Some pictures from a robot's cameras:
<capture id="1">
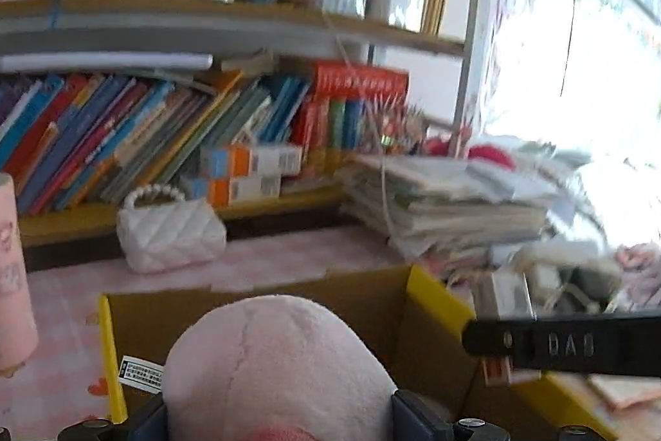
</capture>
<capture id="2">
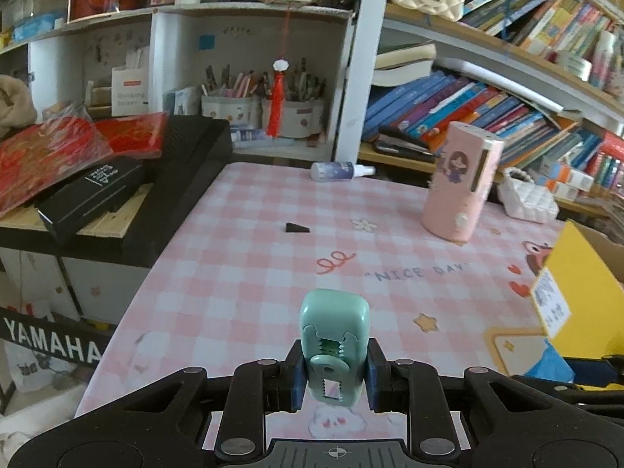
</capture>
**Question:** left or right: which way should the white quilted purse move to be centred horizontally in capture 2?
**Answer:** left

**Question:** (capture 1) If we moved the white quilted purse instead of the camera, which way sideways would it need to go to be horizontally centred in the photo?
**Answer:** right

